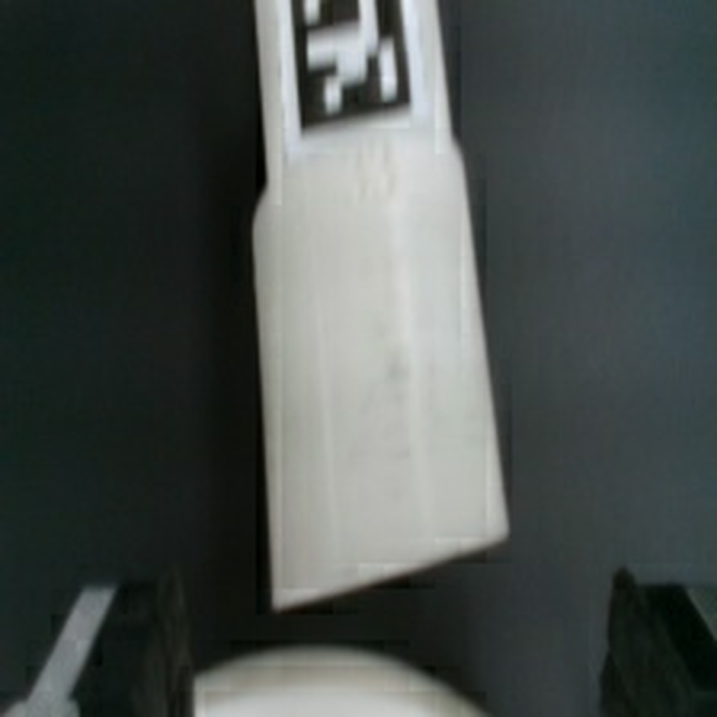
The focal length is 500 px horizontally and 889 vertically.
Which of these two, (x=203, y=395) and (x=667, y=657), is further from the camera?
(x=203, y=395)

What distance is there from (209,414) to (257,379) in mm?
12

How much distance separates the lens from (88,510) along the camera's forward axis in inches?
4.58

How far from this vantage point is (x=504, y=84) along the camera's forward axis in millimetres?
127

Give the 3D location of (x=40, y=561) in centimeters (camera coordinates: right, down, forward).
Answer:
(-7.4, 2.7, 11.5)

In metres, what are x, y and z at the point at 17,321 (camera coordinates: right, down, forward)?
(-0.080, -0.004, 0.117)

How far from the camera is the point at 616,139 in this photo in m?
0.13

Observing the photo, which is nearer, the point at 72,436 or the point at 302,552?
the point at 302,552

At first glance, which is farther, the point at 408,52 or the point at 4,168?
the point at 4,168

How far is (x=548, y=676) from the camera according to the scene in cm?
12.0

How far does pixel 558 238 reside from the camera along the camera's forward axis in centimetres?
12.7

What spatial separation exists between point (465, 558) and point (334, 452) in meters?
0.06

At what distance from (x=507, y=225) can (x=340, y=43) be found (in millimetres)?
56

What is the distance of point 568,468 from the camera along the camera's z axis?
0.12 metres

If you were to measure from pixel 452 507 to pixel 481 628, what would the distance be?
0.05 m

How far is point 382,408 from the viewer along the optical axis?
0.251 feet

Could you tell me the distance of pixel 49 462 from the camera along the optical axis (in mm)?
116

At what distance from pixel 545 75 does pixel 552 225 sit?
0.071ft

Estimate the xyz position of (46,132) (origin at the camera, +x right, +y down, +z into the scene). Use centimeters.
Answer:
(-7.4, -2.9, 11.9)

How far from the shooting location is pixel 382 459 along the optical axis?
0.08 metres
